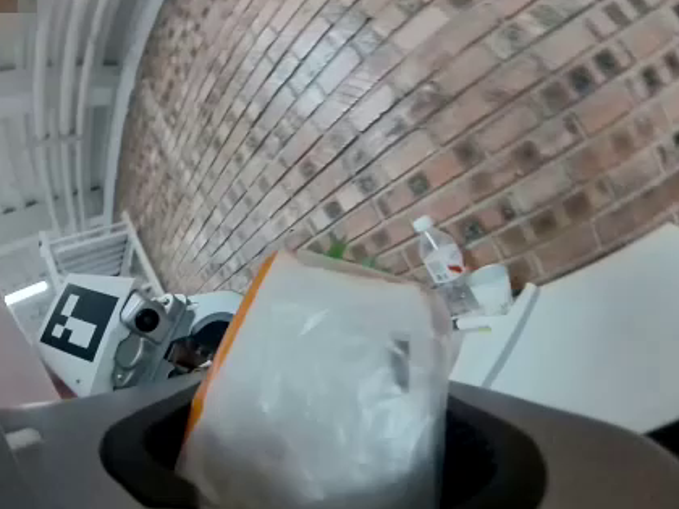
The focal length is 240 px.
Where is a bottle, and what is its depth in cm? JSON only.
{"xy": [440, 252], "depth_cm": 41.8}
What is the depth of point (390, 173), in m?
0.483
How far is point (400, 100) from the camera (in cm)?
41.9
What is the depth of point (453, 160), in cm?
40.8
